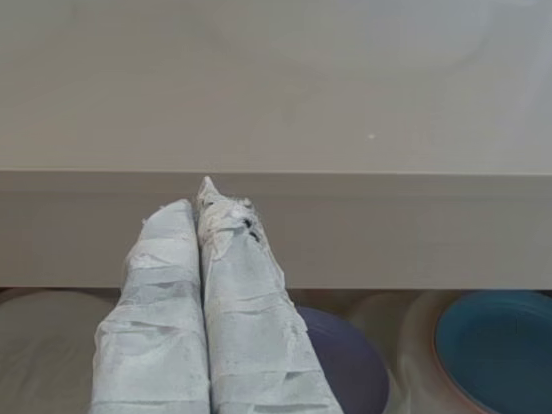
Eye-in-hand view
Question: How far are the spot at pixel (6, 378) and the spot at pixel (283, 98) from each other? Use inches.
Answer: 18.9

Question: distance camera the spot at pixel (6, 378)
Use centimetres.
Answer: 66.5

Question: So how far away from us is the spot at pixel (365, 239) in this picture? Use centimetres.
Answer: 38.4

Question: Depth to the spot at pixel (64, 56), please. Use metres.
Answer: 0.392

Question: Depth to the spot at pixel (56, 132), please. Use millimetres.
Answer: 335

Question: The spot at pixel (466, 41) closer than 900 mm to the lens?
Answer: Yes.

